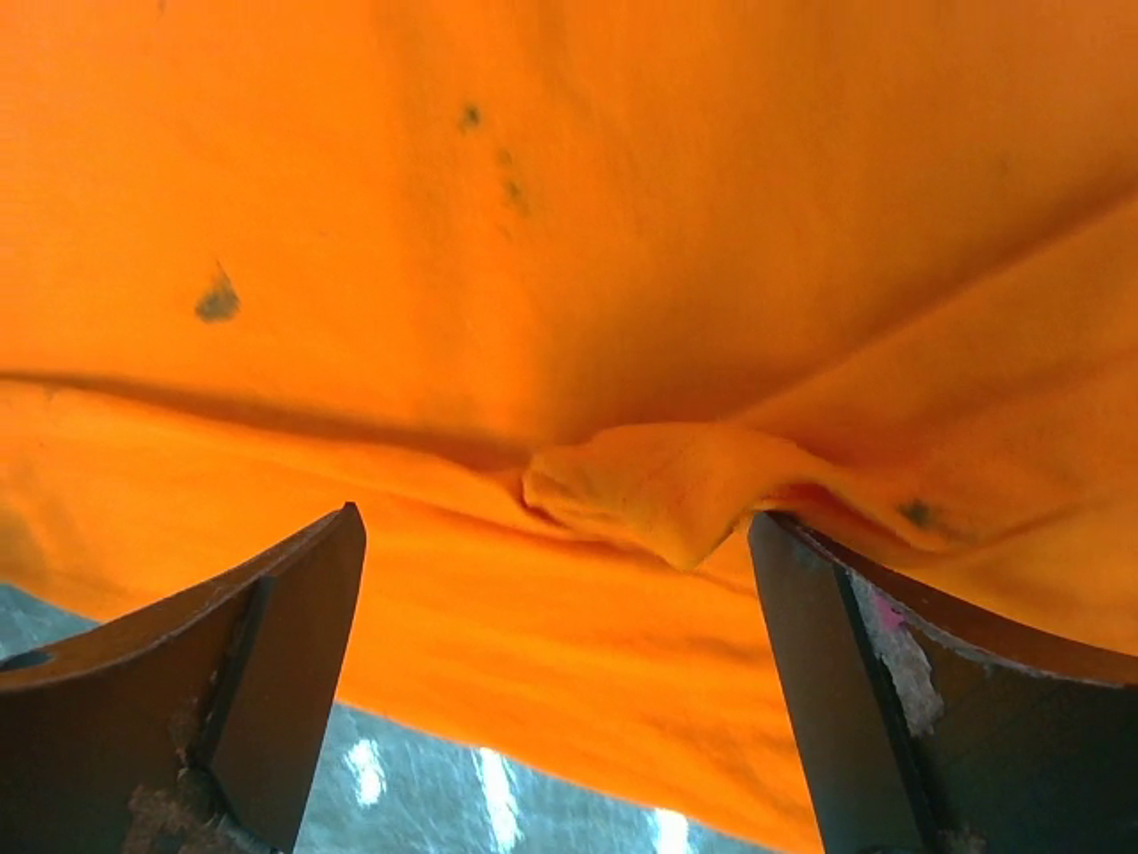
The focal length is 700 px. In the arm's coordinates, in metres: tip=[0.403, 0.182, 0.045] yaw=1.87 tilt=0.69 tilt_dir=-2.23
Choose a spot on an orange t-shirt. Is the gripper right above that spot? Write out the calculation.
Orange t-shirt: at (536, 214)
Going straight down, the gripper lands at: (586, 497)
Error right in the image ~ -0.018 m
Error up in the image ~ 0.063 m
Image right, in the arm's axes = (cos(yaw), sin(yaw)) = (cos(1.87), sin(1.87)) = (-0.295, 0.956)
Image up, in the arm's axes = (-sin(yaw), cos(yaw)) = (-0.956, -0.295)
Move = error right * image right + error up * image up = -0.018 * (-0.295, 0.956) + 0.063 * (-0.956, -0.295) = (-0.055, -0.036) m
Goal = tip + move = (0.403, 0.182) + (-0.055, -0.036) = (0.348, 0.146) m
Length of the move = sqrt((-0.055)**2 + (-0.036)**2) = 0.066 m
Lined up (within 0.02 m)? 0.066 >= 0.02, so no
